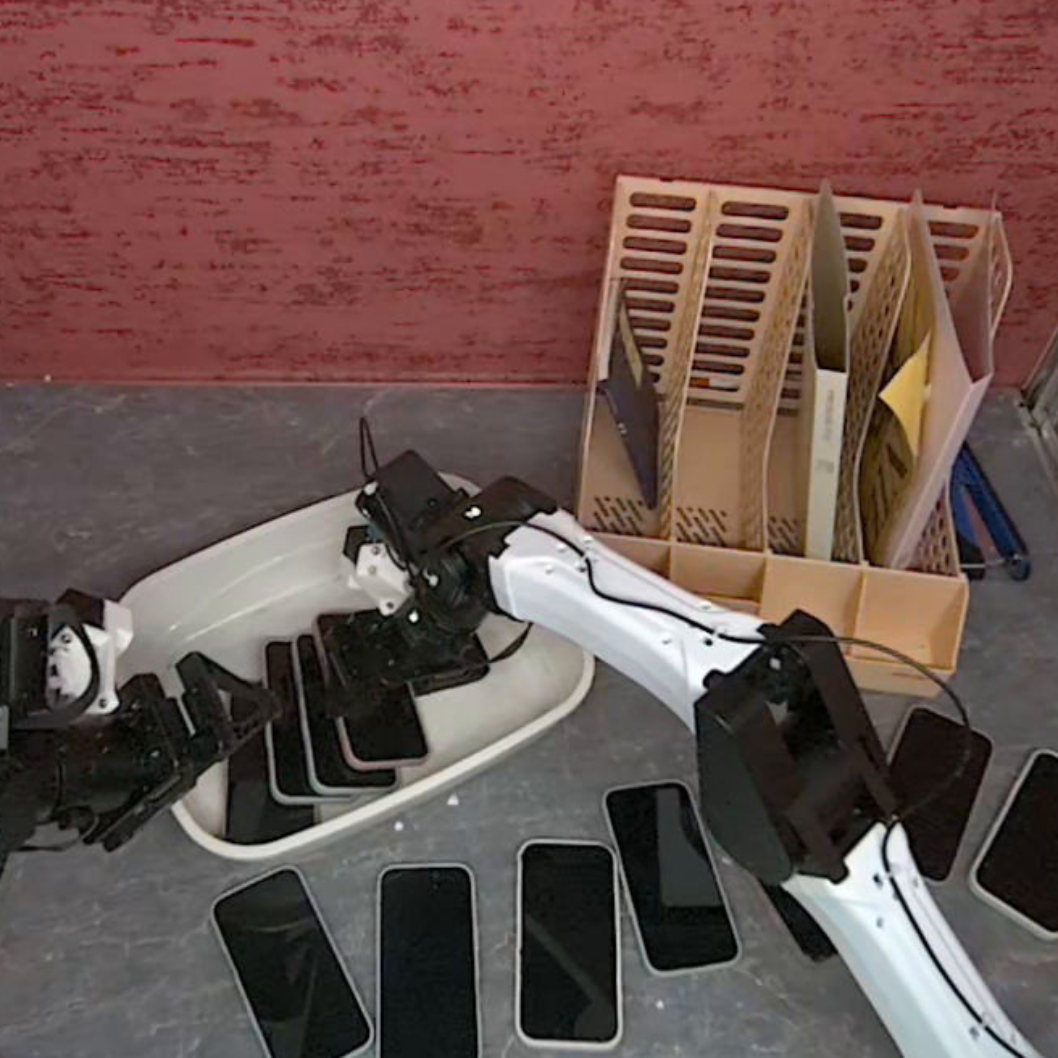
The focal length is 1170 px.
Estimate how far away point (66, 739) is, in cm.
65.7
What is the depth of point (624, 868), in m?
0.90
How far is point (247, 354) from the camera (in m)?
1.24
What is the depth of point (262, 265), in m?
1.15
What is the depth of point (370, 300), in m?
1.19
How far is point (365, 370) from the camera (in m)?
1.26
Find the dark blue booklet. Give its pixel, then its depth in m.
(629, 391), 1.135 m
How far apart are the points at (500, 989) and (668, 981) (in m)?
0.12
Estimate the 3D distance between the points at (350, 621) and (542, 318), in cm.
45.3
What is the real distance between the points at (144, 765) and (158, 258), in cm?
61.4
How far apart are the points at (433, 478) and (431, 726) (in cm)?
24.6
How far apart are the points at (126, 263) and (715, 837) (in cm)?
79.6
